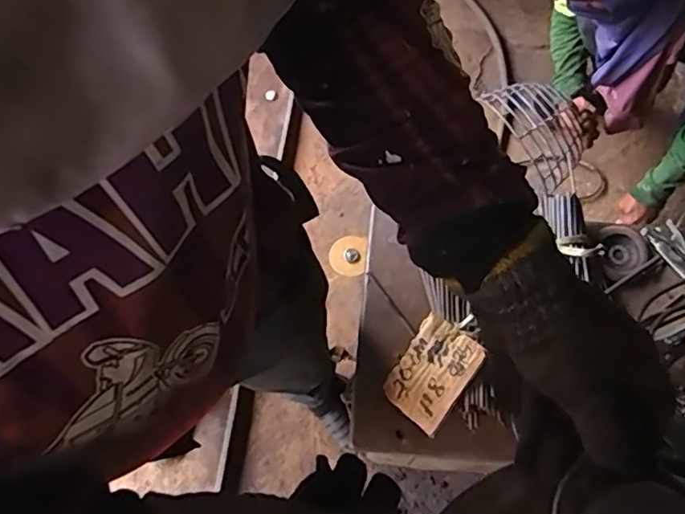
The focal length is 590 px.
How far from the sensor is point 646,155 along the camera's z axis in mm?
1364

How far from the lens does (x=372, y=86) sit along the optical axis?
323 millimetres

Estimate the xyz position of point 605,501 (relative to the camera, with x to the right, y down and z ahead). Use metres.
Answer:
(0.151, 0.141, 0.322)

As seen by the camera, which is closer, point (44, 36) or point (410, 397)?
point (44, 36)

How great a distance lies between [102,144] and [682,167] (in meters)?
1.221

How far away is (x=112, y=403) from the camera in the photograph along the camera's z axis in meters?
0.292

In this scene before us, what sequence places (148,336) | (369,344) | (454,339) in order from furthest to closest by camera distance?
1. (369,344)
2. (454,339)
3. (148,336)

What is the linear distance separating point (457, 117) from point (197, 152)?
146 mm

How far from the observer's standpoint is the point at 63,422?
0.925 ft

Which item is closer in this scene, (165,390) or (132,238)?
(132,238)

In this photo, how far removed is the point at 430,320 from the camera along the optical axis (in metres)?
0.697

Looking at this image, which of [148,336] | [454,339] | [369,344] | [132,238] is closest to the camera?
[132,238]

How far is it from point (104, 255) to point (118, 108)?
0.086m

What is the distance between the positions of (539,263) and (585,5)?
0.769m

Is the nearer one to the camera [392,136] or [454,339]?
[392,136]

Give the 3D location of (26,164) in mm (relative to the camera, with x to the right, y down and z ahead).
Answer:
(-88, -26, 178)

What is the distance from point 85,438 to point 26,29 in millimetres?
201

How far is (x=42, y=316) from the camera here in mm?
253

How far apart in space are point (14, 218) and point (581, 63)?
1.283 m

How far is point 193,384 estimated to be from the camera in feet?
1.072

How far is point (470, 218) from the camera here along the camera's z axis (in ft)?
1.029

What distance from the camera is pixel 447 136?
32.1 cm

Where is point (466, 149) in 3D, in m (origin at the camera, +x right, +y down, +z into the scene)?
(0.070, -0.060, 0.320)
